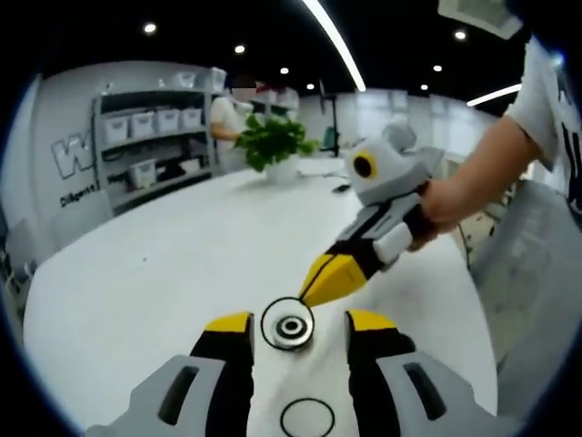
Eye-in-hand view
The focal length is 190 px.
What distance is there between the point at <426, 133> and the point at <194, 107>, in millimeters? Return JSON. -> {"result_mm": 5142}
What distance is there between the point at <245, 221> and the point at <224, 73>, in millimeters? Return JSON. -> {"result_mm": 2931}
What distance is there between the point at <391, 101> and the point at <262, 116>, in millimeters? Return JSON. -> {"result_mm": 3459}
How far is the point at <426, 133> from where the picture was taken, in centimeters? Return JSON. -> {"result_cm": 378.6}
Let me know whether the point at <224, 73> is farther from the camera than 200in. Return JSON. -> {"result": false}
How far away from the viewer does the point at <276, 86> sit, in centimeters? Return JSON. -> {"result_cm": 351.2}
